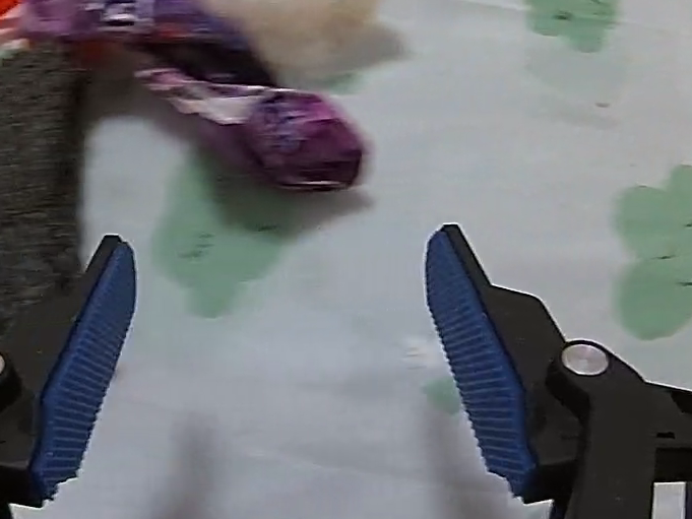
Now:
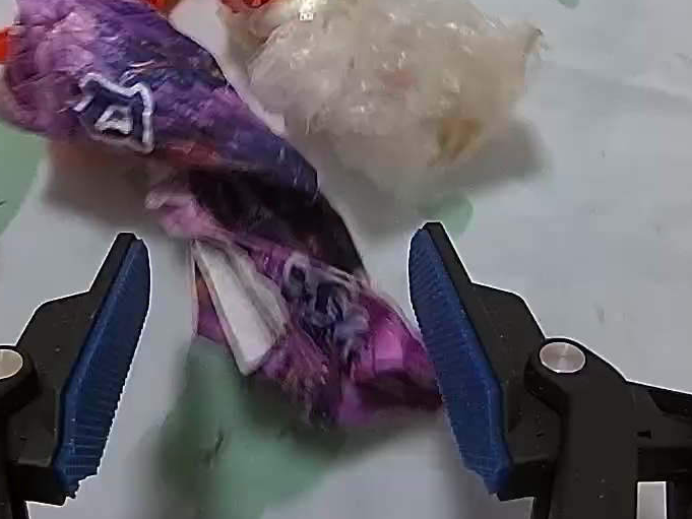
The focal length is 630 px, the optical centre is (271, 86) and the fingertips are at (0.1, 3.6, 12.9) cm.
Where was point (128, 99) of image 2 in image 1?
out of view
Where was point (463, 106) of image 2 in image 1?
out of view
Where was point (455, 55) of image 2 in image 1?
out of view
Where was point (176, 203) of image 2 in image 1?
[159, 74]
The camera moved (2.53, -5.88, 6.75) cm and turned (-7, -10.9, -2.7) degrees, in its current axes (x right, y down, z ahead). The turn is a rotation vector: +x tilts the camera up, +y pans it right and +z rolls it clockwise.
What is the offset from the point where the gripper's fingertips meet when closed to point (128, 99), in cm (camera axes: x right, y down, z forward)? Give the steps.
Same point in image 1: out of view, so can't triangulate
Depth ≈ 14.3 cm
Right of the camera = (x − centre x) × depth ÷ focal length = (128 − 271) × 14.3 ÷ 630 = -3.2 cm
Down from the camera = (y − centre y) × depth ÷ focal length = (99 − 86) × 14.3 ÷ 630 = 0.3 cm
Offset = (right, down, depth) − fingertips = (-3.2, 0.3, 14.3) − (0.1, 3.6, 12.9) = (-3.3, -3.3, 1.4) cm
Between the fingers? no
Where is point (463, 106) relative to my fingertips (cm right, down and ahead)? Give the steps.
Same point in image 1: out of view, so can't triangulate
Depth ≈ 13.8 cm
Right of the camera = (x − centre x) × depth ÷ focal length = (463 − 271) × 13.8 ÷ 630 = 4.2 cm
Down from the camera = (y − centre y) × depth ÷ focal length = (106 − 86) × 13.8 ÷ 630 = 0.4 cm
Offset = (right, down, depth) − fingertips = (4.2, 0.4, 13.8) − (0.1, 3.6, 12.9) = (4.1, -3.2, 0.9) cm
Between the fingers? no
